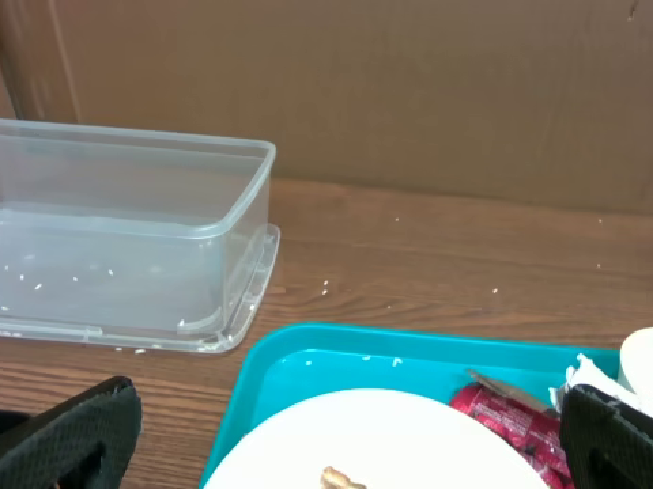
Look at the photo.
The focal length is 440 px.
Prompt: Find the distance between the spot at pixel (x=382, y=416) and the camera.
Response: 26.5 cm.

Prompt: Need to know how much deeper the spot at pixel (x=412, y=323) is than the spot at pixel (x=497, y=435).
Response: 10.6 cm.

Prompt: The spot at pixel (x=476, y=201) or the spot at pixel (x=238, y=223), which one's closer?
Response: The spot at pixel (x=238, y=223).

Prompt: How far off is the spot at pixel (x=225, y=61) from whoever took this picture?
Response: 57.3 cm.

